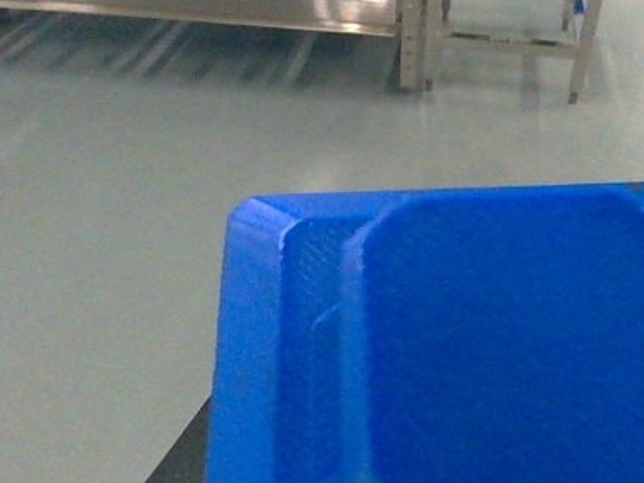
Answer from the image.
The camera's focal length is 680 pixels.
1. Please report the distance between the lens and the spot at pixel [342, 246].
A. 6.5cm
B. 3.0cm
A
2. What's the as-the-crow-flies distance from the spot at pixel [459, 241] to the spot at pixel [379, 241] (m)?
0.007m
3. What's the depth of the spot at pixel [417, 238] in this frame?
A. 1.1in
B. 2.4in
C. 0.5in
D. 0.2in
B
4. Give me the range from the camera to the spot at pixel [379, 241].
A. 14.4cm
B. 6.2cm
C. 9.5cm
B
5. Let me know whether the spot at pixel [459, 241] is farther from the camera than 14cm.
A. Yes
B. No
B
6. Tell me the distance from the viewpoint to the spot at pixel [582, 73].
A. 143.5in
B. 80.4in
B
